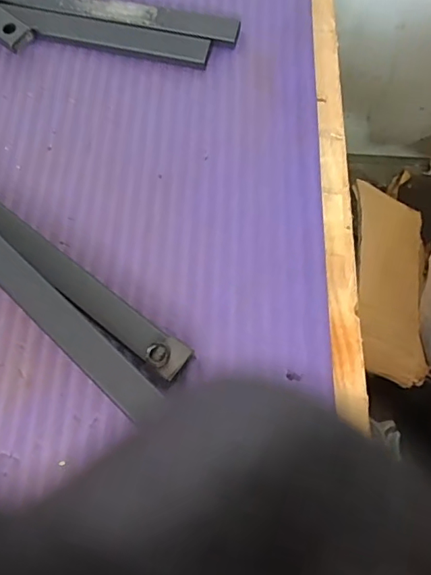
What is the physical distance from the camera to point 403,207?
0.762 meters

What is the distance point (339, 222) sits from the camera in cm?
32.8

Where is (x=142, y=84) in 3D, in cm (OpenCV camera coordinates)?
(-5.3, -14.6, 37.4)

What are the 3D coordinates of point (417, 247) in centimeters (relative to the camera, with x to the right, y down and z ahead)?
(29.5, -5.9, 76.7)

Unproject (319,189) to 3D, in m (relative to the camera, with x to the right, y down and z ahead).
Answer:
(0.067, -0.063, 0.337)

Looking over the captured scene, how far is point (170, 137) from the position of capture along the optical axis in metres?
0.358

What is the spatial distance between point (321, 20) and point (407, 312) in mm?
415

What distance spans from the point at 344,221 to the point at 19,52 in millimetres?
267

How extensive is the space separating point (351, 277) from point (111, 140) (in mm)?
186

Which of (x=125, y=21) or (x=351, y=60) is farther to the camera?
(x=351, y=60)

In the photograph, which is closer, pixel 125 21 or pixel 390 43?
pixel 125 21

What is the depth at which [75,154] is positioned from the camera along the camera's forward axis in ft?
1.173

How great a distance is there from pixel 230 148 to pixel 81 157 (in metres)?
0.102

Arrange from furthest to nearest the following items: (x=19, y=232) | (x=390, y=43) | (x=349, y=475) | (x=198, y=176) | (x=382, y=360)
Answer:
(x=390, y=43) > (x=382, y=360) > (x=198, y=176) > (x=19, y=232) > (x=349, y=475)

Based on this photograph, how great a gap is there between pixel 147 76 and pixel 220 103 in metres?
0.059

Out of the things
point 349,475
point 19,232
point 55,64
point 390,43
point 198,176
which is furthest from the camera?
point 390,43

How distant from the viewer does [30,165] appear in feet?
1.165

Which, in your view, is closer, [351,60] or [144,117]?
[144,117]

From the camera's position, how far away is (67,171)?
35.2cm

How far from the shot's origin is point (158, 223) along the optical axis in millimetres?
334

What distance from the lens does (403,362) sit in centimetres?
67.0

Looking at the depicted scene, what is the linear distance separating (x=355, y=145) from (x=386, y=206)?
0.256 metres

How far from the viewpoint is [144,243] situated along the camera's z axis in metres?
0.328
